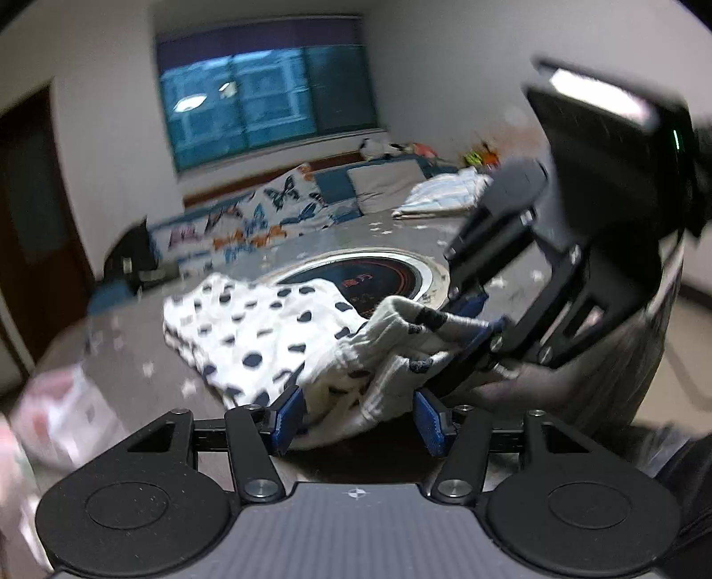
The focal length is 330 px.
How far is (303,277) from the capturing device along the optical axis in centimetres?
53.2

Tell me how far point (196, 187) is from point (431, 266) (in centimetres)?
256.5

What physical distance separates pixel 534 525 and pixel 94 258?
8.360 ft

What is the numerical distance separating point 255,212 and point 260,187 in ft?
0.58

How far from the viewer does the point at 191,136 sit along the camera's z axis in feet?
7.82

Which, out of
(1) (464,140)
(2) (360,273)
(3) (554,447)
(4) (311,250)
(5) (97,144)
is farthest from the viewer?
(1) (464,140)

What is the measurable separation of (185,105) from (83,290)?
1.81 m

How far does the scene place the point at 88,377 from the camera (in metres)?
0.36

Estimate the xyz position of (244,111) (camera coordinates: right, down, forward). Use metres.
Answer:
(-1.066, -1.873, 2.524)

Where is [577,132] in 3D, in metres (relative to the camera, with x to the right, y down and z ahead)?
(0.113, -0.093, 0.124)

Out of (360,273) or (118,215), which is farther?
(118,215)

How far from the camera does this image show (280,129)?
2752mm

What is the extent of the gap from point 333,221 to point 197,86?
75.56 inches

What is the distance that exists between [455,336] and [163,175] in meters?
2.35

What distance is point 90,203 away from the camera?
158.7 cm

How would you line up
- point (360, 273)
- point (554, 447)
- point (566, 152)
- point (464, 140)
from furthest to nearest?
point (464, 140)
point (360, 273)
point (566, 152)
point (554, 447)

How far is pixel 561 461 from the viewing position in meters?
0.06

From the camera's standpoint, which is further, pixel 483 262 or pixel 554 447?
pixel 483 262

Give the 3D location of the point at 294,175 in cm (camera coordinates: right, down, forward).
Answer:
(-43.7, -92.8, 207.6)

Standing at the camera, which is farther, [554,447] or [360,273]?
[360,273]

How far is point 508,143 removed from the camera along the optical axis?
200.7 centimetres

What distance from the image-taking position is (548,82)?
0.12 meters

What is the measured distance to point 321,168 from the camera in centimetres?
245.2
